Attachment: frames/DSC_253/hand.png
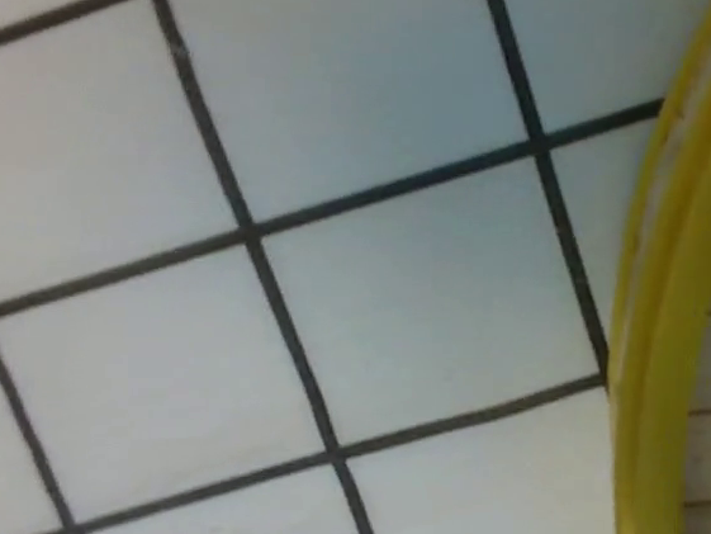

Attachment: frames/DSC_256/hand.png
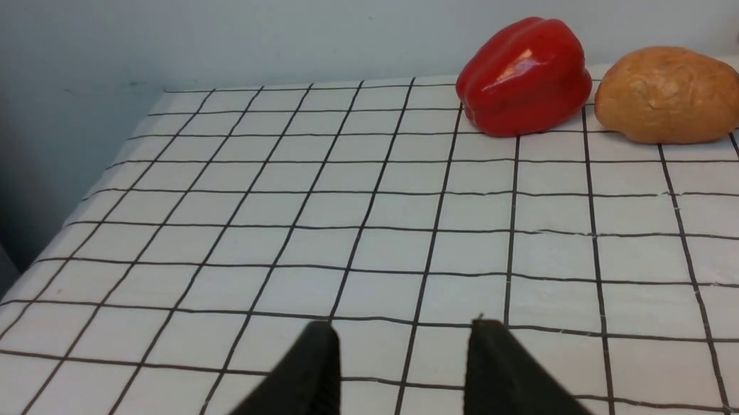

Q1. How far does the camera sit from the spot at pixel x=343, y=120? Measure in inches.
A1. Roughly 20.4 in.

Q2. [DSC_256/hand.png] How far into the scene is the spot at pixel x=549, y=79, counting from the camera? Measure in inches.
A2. Roughly 17.1 in.

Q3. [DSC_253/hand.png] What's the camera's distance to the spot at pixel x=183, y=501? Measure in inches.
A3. Roughly 7.3 in.

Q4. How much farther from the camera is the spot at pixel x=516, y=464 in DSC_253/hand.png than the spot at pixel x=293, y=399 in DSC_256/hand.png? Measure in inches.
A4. 3.4 in.

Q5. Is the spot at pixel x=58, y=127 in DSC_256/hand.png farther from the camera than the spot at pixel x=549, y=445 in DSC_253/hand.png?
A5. Yes.

